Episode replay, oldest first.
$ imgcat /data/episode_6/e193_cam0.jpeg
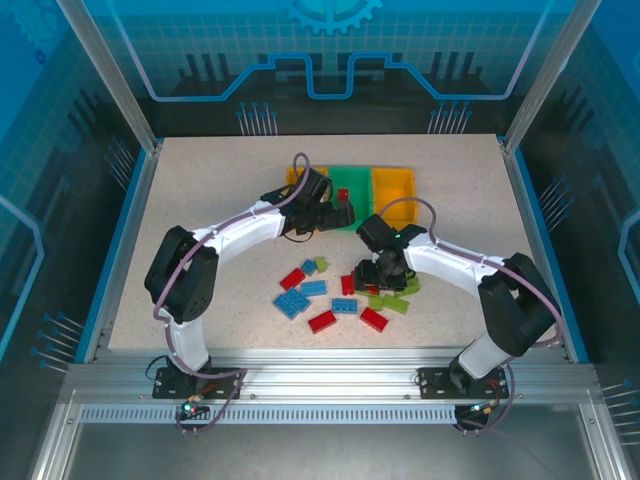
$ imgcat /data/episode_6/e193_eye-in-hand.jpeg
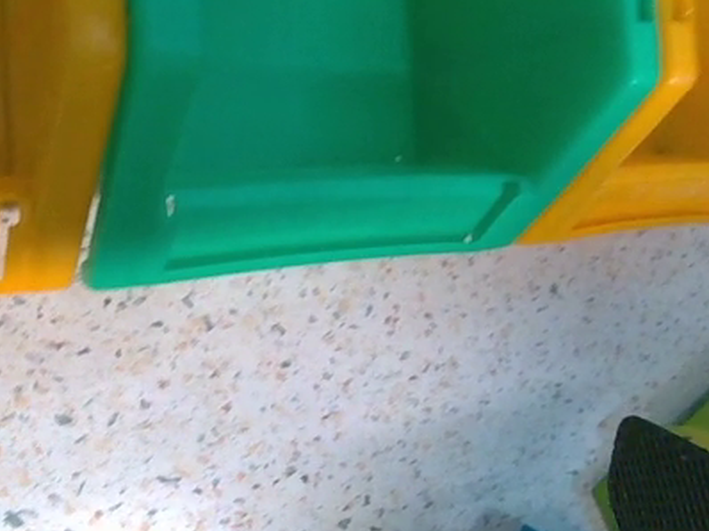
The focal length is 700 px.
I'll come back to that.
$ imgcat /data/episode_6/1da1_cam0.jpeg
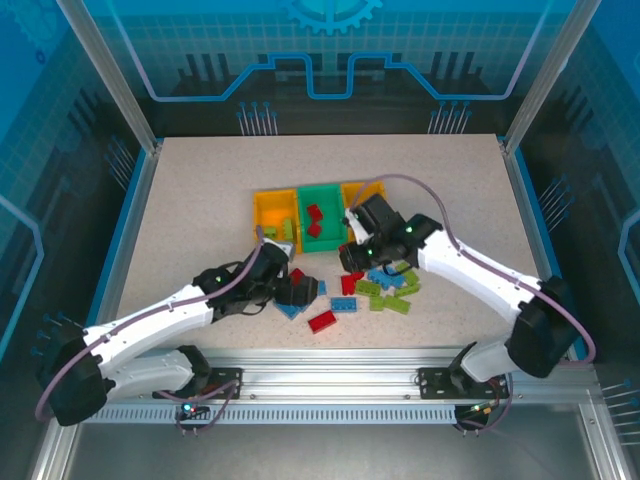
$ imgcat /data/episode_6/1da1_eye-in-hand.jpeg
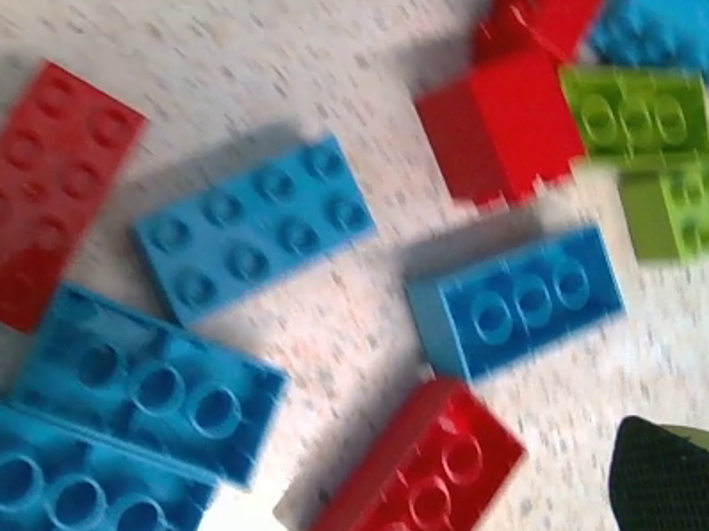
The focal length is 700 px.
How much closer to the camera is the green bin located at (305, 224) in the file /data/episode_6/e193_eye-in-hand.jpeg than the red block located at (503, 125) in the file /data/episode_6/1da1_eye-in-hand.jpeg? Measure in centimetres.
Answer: 4.6 centimeters
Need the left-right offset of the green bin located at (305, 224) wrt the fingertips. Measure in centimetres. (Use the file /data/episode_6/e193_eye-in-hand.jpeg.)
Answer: 0.5 centimeters right
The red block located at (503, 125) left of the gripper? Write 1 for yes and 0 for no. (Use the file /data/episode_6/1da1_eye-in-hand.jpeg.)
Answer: 0
